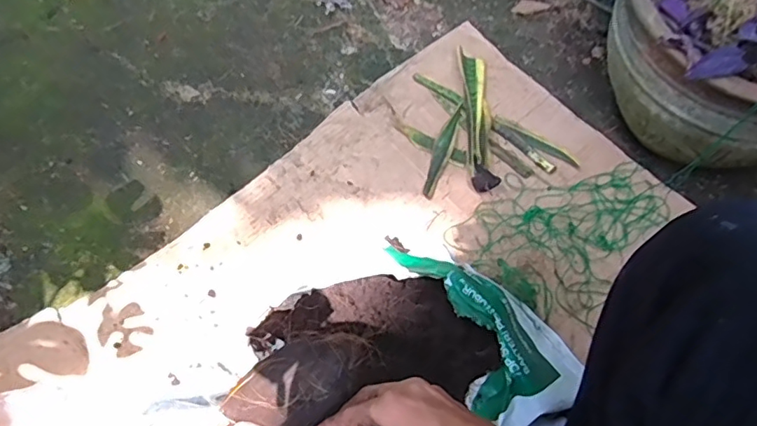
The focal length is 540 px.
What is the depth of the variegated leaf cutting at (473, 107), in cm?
79.1
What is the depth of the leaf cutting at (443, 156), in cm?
77.1
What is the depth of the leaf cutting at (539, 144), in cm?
77.9
